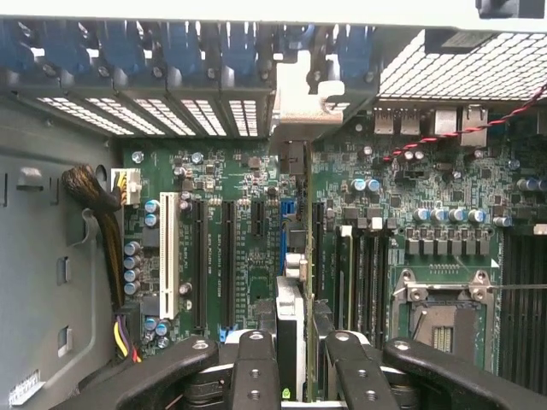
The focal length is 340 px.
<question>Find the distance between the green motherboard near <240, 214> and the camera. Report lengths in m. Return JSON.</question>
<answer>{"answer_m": 0.238}</answer>
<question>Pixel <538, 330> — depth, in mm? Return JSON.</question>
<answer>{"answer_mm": 246}</answer>
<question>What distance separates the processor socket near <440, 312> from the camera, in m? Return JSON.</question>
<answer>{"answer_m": 0.242}</answer>
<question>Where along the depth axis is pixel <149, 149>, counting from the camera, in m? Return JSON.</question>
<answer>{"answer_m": 0.235}</answer>
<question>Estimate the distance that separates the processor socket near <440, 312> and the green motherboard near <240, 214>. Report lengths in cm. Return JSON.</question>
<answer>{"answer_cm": 16.1}</answer>
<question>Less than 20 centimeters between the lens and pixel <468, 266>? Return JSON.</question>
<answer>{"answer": false}</answer>
